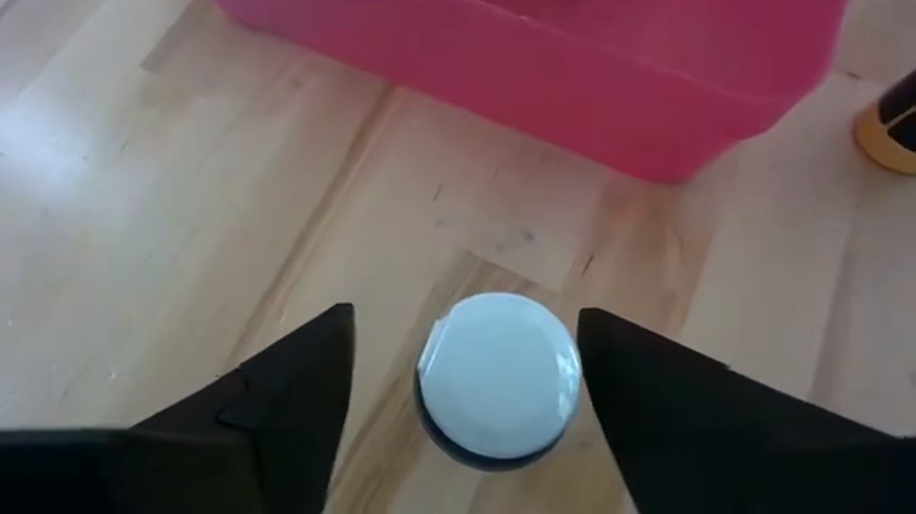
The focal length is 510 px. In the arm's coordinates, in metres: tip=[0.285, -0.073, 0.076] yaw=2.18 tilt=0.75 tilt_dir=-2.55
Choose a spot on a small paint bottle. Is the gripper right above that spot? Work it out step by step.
Small paint bottle: pixel (887, 122)
Where the gripper would land: (468, 326)
Gap right in the picture ≈ 0.162 m
Gap up in the picture ≈ 0.086 m
Picture right, in the arm's axes = (cos(yaw), sin(yaw)) = (cos(2.18), sin(2.18)) = (-0.572, 0.820)
Picture up, in the arm's axes = (-sin(yaw), cos(yaw)) = (-0.820, -0.572)
Move = gap right × picture right + gap up × picture up = 0.162 × (-0.572, 0.820) + 0.086 × (-0.820, -0.572) = (-0.163, 0.084) m
New position = tip + move = (0.285, -0.073) + (-0.163, 0.084) = (0.122, 0.011) m
Length of the move = √((-0.163)² + 0.084²) = 0.183 m
Lined up (within 0.02 m)? 0.183 ≥ 0.02, so no
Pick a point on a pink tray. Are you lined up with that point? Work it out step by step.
Pink tray: pixel (584, 75)
Where the gripper would land: (468, 326)
Gap right in the picture ≈ 0.041 m
Gap up in the picture ≈ 0.081 m
Picture right, in the arm's axes = (cos(yaw), sin(yaw)) = (cos(2.18), sin(2.18)) = (-0.572, 0.820)
Picture up, in the arm's axes = (-sin(yaw), cos(yaw)) = (-0.820, -0.572)
Move = gap right × picture right + gap up × picture up = 0.041 × (-0.572, 0.820) + 0.081 × (-0.820, -0.572) = (-0.090, -0.013) m
New position = tip + move = (0.285, -0.073) + (-0.090, -0.013) = (0.195, -0.086) m
Length of the move = √((-0.090)² + (-0.013)²) = 0.091 m
Lined up (within 0.02 m)? 0.091 ≥ 0.02, so no
